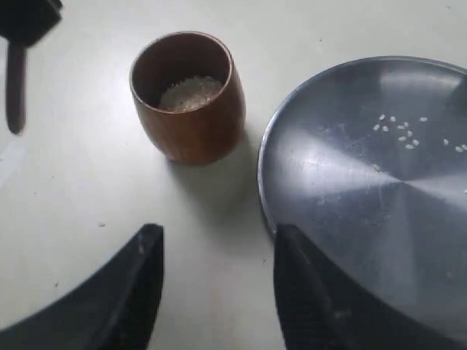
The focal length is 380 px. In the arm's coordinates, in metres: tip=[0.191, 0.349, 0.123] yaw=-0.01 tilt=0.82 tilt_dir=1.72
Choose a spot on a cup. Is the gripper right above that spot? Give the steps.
Cup: at (187, 97)
Going straight down, the gripper lands at: (252, 293)
Gap right in the image: about -0.041 m
Gap up in the image: about 0.129 m
Image right, in the arm's axes = (cos(yaw), sin(yaw)) = (cos(-0.01), sin(-0.01)) = (1.000, -0.010)
Image up, in the arm's axes = (-sin(yaw), cos(yaw)) = (0.010, 1.000)
Move = gap right * image right + gap up * image up = -0.041 * (1.000, -0.010) + 0.129 * (0.010, 1.000) = (-0.040, 0.129) m
New position = tip + move = (0.191, 0.349) + (-0.040, 0.129) = (0.151, 0.478) m
Distance to move = sqrt((-0.040)^2 + 0.129^2) = 0.135 m
Lined up (within 0.02 m)? 0.135 >= 0.02, so no
